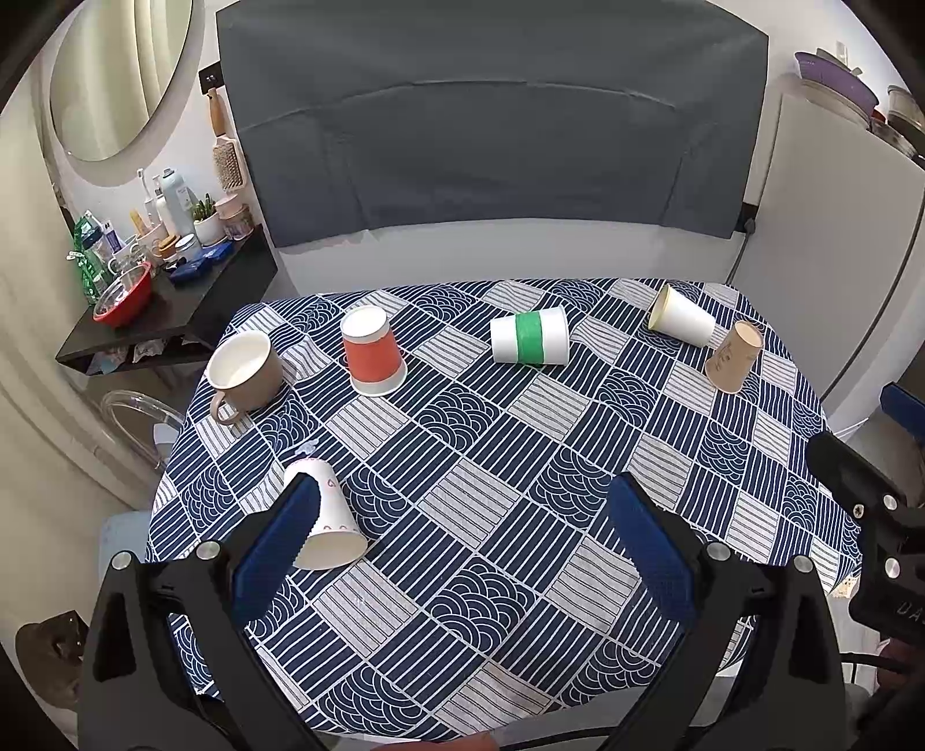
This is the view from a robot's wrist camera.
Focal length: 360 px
**Relative to the tan cup located at [245, 379], is steering to the left a move toward or away from it?**
Toward

**Taking max over x of the image's centre point and the tan cup located at [245, 379], which would be picked, the object or the centre?**
The centre

**Splitting the image down the middle and listing items per half, on which half's list, right or left, does the white cup located at [676, 316] appear?**
Right

